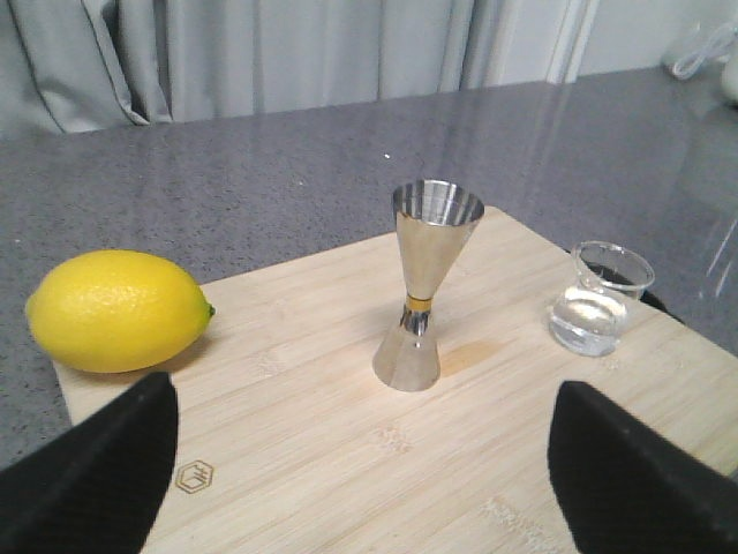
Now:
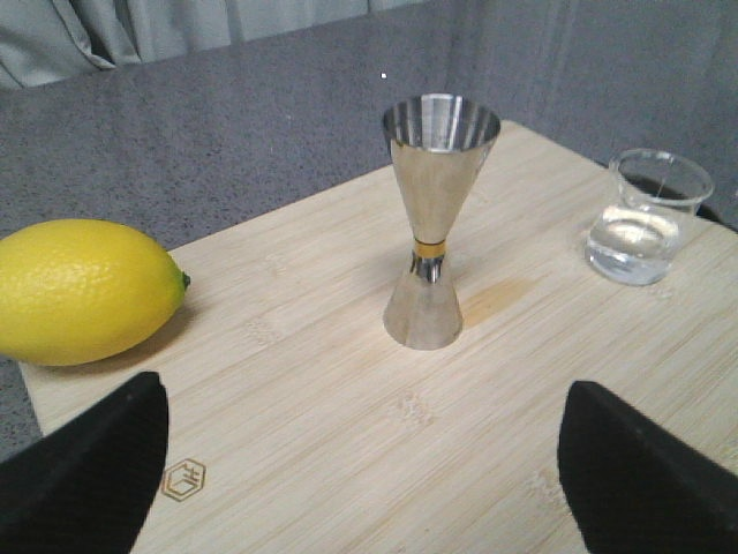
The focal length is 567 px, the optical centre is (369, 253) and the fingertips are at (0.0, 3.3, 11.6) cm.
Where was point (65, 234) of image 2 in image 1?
[119, 261]
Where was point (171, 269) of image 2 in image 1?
[201, 300]
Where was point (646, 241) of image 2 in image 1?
[600, 319]
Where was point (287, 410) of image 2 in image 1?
[285, 429]
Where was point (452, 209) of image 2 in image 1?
[441, 274]
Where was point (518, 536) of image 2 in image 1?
[472, 545]
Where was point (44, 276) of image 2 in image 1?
[102, 293]
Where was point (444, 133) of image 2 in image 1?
[440, 211]
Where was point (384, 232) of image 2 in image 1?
[379, 290]
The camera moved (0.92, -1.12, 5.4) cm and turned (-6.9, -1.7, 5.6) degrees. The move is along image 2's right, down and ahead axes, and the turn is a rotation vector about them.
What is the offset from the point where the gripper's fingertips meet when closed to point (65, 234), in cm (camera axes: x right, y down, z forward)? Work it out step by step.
Match in image 1: (119, 261)
Lens distortion: small
Corrected for the turn = (119, 261) rotated by (6.9, 1.7, -5.6) degrees = (137, 216)
Disparity in x = 137 - 65 = 72 px
Pixels from centre = 137 - 369 = -232 px
Depth = (focal length · move right - pixels from centre · move ahead) / disparity = (567 · 0.92 - (-232) · 5.4) / 72 = (521.64 - (-1252.8)) / 72 = 1774.44 / 72 = 24.6 cm
Right of the camera = (x - centre x) · depth / focal length = (65 - 369) · 24.6 / 567 = -13.2 cm
Down from the camera = (y - centre y) · depth / focal length = (234 - 253) · 24.6 / 567 = -0.8 cm
Offset = (right, down, depth) - fingertips = (-13.2, -0.8, 24.6) - (0.0, 3.3, 11.6) = (-13.2, -4.1, 13.0) cm
Between the fingers? no
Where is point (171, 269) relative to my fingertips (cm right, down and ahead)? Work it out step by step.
Match in image 1: (201, 300)
Lens distortion: small
Corrected for the turn = (201, 300) rotated by (6.9, 1.7, -5.6) degrees = (222, 247)
Disparity in x = 222 - 171 = 51 px
Pixels from centre = 222 - 369 = -147 px
Depth = (focal length · move right - pixels from centre · move ahead) / disparity = (567 · 0.92 - (-147) · 5.4) / 51 = (521.64 - (-793.8)) / 51 = 1315.44 / 51 = 25.8 cm
Right of the camera = (x - centre x) · depth / focal length = (171 - 369) · 25.8 / 567 = -9.0 cm
Down from the camera = (y - centre y) · depth / focal length = (269 - 253) · 25.8 / 567 = 0.7 cm
Offset = (right, down, depth) - fingertips = (-9.0, 0.7, 25.8) - (0.0, 3.3, 11.6) = (-9.0, -2.6, 14.2) cm
Between the fingers? no
